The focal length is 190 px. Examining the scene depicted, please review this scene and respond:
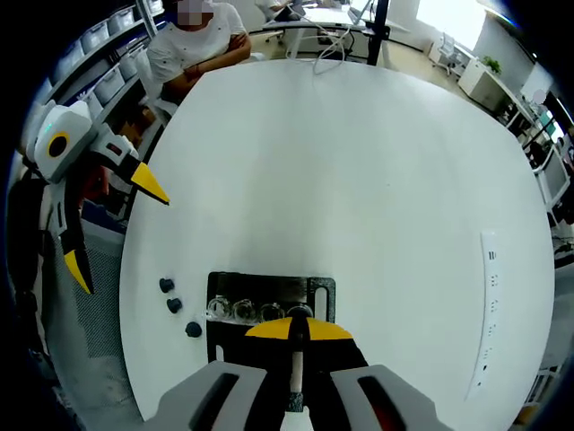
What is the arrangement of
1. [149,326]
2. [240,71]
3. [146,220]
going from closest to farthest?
1. [149,326]
2. [146,220]
3. [240,71]

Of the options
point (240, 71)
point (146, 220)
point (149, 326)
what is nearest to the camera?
point (149, 326)

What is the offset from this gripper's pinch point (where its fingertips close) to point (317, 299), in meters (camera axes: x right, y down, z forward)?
(0.019, 0.011, 0.057)

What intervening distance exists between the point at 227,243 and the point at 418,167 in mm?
280

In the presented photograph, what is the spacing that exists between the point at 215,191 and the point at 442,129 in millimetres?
426

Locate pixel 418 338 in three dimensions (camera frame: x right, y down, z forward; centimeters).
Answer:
(14.4, 12.9, 16.1)

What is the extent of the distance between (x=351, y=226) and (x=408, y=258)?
0.079 m

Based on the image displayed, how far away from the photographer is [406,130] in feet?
0.828

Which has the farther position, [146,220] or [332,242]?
[146,220]

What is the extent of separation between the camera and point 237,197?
0.223 m

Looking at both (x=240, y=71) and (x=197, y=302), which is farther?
(x=240, y=71)

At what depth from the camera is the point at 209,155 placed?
0.813 feet

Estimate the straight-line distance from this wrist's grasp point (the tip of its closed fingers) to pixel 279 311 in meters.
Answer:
0.021

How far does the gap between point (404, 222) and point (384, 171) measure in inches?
2.86

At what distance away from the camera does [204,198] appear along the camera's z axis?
225mm

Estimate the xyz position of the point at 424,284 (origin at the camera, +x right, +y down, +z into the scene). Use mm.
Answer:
(152, 66, 180)

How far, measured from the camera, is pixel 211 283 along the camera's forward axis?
18.8cm

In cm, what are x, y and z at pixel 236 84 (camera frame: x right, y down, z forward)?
(-12.8, -31.1, 31.3)

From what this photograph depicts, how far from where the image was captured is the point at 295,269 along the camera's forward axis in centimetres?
19.4

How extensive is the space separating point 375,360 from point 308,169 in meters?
0.241

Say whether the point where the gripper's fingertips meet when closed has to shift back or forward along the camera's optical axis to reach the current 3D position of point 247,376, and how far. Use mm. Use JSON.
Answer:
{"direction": "back", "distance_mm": 79}

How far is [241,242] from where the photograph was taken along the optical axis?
0.205 meters

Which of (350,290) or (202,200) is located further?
(202,200)

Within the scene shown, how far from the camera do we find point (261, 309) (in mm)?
141

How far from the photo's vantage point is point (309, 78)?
0.307m

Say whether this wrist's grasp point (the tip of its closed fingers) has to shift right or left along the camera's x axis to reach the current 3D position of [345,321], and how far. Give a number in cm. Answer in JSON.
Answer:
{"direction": "right", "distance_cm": 4.8}

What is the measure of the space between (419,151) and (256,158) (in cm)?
25.1
